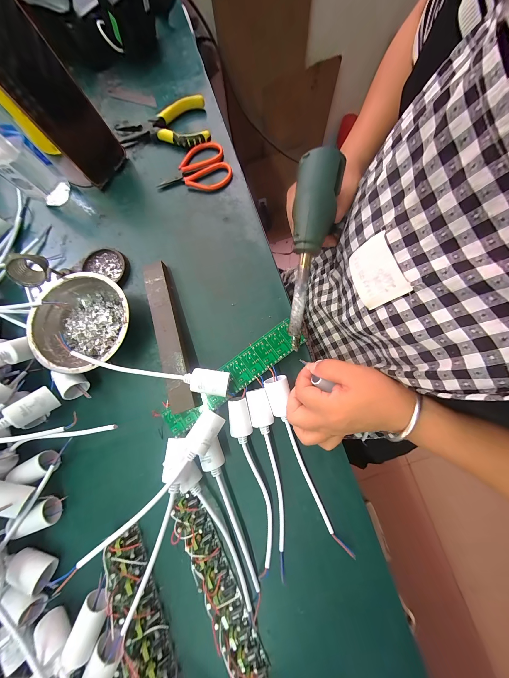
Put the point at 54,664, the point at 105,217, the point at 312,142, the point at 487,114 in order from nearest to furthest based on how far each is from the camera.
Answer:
the point at 487,114, the point at 54,664, the point at 105,217, the point at 312,142

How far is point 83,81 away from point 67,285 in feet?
1.215

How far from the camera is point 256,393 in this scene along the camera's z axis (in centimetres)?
26.2

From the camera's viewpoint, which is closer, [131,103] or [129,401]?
[129,401]

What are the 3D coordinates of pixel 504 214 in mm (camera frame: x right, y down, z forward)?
(151, -76, 130)

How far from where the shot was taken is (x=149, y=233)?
0.325 meters

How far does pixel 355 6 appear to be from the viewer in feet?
1.698

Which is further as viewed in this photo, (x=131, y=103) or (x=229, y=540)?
(x=131, y=103)

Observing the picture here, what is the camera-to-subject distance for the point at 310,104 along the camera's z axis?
67.4cm

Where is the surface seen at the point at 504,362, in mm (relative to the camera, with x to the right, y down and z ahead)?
(152, 14, 130)

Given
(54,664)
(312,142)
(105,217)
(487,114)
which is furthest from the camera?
(312,142)

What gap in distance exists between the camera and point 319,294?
28.9cm

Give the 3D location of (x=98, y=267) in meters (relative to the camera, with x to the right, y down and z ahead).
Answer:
(-0.234, -0.106, 0.321)

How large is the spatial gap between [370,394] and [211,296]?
0.233m

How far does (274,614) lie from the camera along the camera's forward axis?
0.237m

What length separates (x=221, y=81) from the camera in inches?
21.82

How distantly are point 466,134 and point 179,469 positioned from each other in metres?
0.346

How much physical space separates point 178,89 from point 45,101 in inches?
13.16

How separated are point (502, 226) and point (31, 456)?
0.507m

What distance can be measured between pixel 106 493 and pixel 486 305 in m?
0.412

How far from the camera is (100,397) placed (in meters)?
0.292

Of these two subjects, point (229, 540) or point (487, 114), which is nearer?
point (487, 114)

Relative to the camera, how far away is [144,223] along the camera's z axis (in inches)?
12.93
